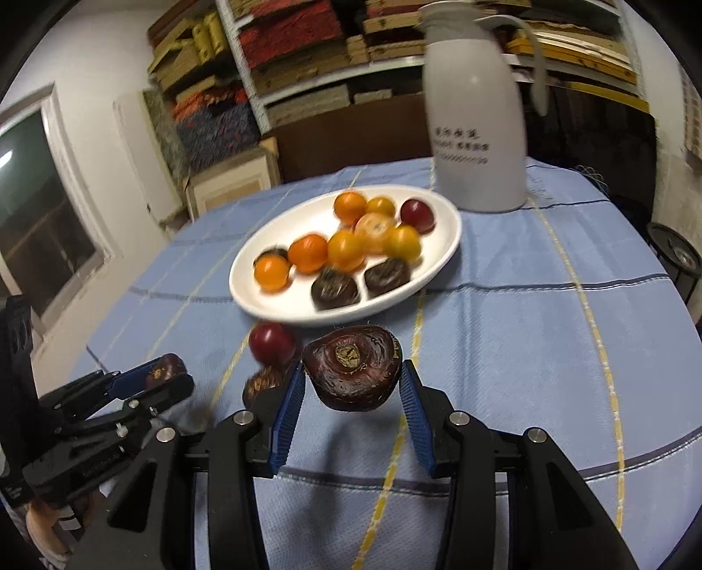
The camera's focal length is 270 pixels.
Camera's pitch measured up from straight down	52 degrees
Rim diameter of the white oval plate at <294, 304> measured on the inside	24.8cm
